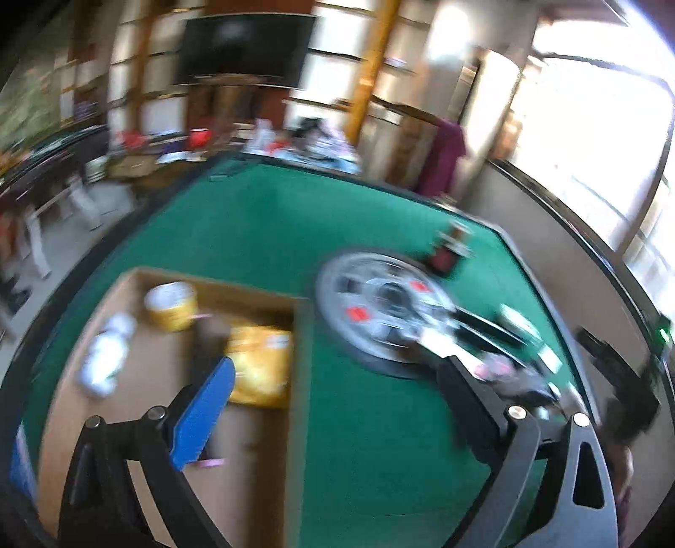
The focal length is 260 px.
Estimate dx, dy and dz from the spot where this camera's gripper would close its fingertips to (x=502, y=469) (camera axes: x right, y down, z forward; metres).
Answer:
(0.041, 0.011, -0.089)

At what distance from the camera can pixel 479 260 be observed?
501mm

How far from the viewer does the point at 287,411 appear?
17.8 centimetres

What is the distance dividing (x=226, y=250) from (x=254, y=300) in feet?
0.411

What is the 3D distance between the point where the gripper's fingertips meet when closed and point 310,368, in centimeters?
12.0

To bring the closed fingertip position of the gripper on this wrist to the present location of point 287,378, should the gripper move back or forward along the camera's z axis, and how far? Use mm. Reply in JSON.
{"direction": "forward", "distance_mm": 73}

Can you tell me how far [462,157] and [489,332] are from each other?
1.085 m

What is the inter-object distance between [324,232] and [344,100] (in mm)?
1935

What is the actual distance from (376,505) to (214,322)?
0.227 m

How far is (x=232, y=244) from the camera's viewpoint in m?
0.341

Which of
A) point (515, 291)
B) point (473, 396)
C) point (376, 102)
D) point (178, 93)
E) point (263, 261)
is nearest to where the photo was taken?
point (473, 396)

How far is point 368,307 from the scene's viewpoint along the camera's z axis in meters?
0.316

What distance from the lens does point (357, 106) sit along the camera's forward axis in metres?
1.733

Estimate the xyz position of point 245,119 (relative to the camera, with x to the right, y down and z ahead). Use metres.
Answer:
(-0.784, -1.417, 1.809)

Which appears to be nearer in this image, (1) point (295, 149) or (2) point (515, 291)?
(2) point (515, 291)

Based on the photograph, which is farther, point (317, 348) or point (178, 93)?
point (178, 93)

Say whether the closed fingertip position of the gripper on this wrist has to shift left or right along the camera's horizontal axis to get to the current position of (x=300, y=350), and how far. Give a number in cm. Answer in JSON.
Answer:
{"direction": "left", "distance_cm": 3.0}

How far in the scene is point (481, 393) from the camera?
76 millimetres

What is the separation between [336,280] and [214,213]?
23.7cm

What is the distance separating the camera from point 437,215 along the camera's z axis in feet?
2.009

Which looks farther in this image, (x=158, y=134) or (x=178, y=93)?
(x=158, y=134)

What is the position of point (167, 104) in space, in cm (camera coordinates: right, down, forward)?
(-162.9, -173.1, 164.9)

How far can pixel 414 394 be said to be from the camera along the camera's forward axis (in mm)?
242

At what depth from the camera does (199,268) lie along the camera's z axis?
0.294 m

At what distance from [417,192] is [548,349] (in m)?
1.104

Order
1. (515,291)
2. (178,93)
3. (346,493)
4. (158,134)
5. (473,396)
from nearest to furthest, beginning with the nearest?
(473,396), (346,493), (515,291), (178,93), (158,134)

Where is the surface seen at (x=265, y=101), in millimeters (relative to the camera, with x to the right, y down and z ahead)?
(-597, -1529, 1720)
